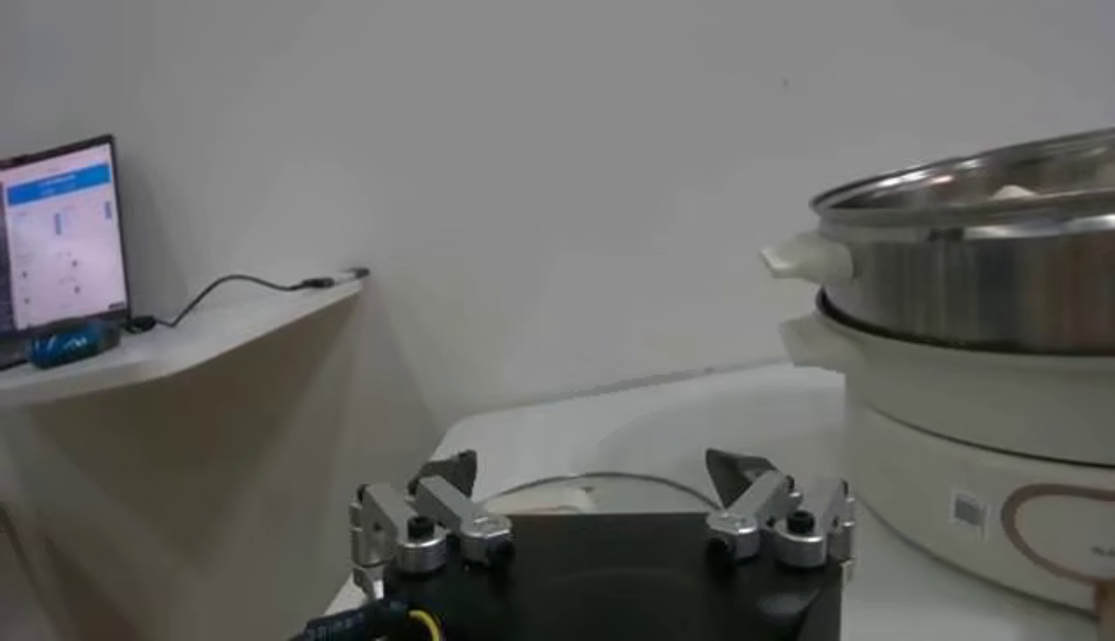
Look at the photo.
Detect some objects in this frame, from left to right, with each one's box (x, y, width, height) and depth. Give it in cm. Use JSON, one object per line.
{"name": "blue and black device", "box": [26, 320, 94, 49], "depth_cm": 51.8}
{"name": "black cable", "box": [124, 268, 245, 66], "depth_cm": 65.1}
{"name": "white electric steamer pot", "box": [763, 131, 352, 479], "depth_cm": 27.9}

